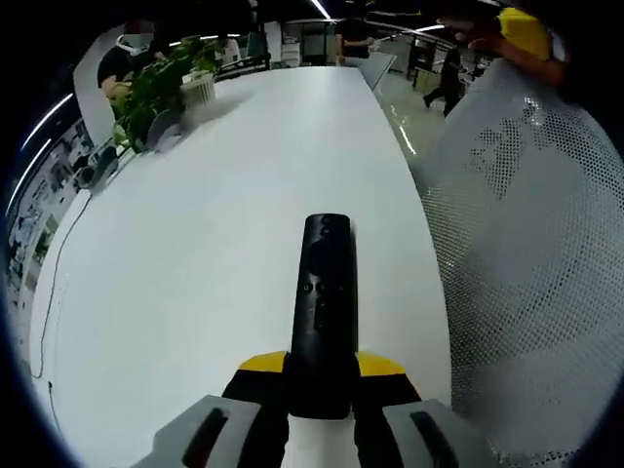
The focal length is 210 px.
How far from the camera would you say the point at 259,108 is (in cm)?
38.6

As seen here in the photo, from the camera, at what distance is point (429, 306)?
0.139 meters

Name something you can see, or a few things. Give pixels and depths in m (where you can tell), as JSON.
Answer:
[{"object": "white table", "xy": [214, 214], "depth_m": 0.198}, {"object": "long black remote control", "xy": [321, 312], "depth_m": 0.118}, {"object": "plant", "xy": [161, 83]}]

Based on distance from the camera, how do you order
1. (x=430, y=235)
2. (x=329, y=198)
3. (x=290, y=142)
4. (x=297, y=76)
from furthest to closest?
(x=297, y=76)
(x=290, y=142)
(x=329, y=198)
(x=430, y=235)

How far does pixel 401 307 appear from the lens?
0.463 ft

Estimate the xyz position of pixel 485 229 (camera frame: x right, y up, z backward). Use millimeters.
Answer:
(141, 18, -137)

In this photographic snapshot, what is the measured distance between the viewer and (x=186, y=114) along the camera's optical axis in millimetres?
347

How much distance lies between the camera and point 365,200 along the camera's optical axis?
7.93 inches

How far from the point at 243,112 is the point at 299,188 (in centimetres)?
35.0

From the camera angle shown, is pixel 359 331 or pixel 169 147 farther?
pixel 169 147

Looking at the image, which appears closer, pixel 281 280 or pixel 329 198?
pixel 281 280

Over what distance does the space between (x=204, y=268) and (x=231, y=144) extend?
231 millimetres

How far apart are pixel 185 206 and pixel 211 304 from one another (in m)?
0.141

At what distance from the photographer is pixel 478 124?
0.136 metres

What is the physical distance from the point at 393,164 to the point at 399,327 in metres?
0.199

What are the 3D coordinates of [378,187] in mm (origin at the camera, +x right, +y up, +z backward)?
(62, 68, -212)

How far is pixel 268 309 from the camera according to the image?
14.4 cm

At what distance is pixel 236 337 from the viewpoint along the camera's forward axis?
5.20 inches
